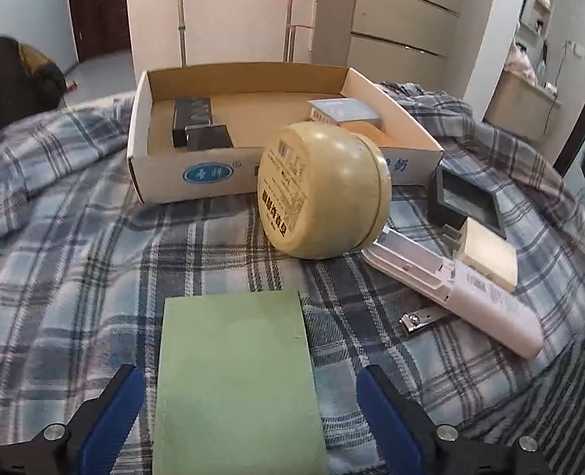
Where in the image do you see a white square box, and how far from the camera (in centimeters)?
(488, 252), 18.9 centimeters

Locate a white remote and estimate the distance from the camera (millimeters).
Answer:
(450, 290), 163 millimeters

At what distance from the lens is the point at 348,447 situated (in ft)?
0.37

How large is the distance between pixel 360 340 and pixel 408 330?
26 millimetres

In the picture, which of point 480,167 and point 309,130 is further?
point 480,167

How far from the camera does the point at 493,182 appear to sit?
31.0 centimetres

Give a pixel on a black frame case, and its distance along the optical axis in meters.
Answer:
(465,199), 0.264 meters

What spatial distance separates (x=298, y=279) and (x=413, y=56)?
1431mm

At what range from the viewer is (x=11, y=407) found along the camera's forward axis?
9.0 centimetres

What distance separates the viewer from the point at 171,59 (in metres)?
1.35

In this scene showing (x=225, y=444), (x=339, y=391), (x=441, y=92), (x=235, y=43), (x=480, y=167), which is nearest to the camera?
(x=225, y=444)

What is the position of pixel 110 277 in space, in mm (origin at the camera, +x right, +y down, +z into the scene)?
(-100, 20, 152)

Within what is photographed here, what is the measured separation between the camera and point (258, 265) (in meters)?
0.17

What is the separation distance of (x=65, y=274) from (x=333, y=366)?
6.33 inches

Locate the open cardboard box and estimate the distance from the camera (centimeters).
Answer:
(200,178), 19.2 centimeters

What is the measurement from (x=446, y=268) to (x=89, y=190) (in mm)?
259

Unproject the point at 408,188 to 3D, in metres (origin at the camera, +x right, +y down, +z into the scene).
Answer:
(0.101, -0.045, 0.258)

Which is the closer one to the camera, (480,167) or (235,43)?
(480,167)

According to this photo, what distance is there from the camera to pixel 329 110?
0.944ft

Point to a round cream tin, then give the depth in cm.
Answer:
[323,189], 13.5 cm

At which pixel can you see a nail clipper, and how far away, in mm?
(422, 318), 159 mm

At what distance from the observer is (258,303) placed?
0.15m

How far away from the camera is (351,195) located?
140mm
